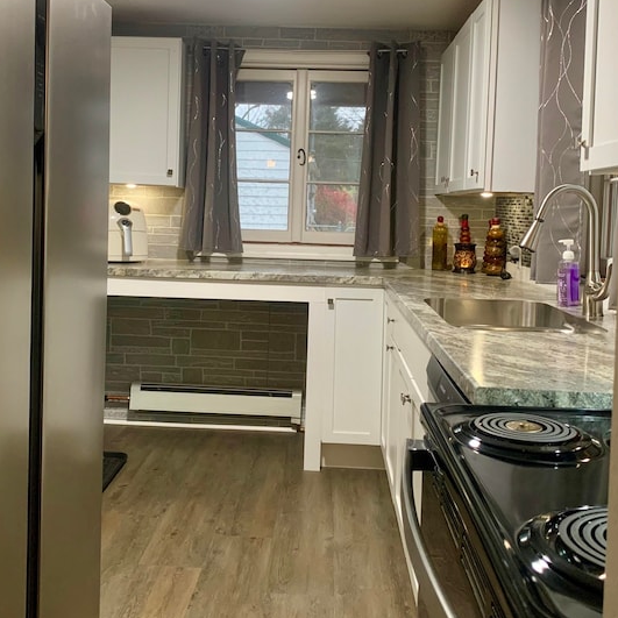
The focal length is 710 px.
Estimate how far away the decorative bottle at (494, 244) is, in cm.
374.2
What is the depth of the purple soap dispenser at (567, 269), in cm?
250.4
